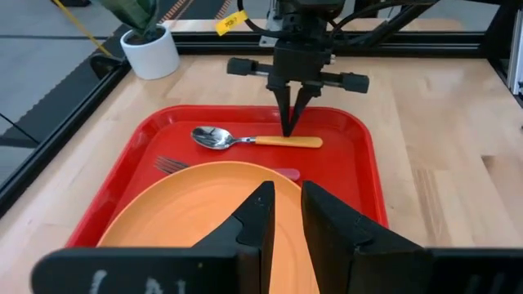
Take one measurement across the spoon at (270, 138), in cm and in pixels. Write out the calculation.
Physical size ~ 19.0 cm
Endpoints: (193, 138), (319, 138)
Apparent size = 319 - 193 = 126 px
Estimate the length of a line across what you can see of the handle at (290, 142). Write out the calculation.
Physical size ~ 9.7 cm
Endpoints: (255, 142), (322, 142)
Apparent size = 322 - 255 = 67 px
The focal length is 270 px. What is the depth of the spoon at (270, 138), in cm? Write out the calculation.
Depth = focal length * physical size / apparent size = 270 * 19.0 / 126 = 40.7 cm
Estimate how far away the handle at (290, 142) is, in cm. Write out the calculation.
Depth = focal length * physical size / apparent size = 270 * 9.7 / 67 = 39.1 cm
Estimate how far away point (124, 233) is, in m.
0.293
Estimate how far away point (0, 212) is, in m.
0.354
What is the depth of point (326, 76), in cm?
33.5
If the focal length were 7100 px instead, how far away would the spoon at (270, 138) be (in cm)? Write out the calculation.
Depth = focal length * physical size / apparent size = 7100 * 19.0 / 126 = 1070.6 cm
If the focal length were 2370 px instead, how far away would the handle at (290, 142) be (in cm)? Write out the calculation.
Depth = focal length * physical size / apparent size = 2370 * 9.7 / 67 = 343.1 cm
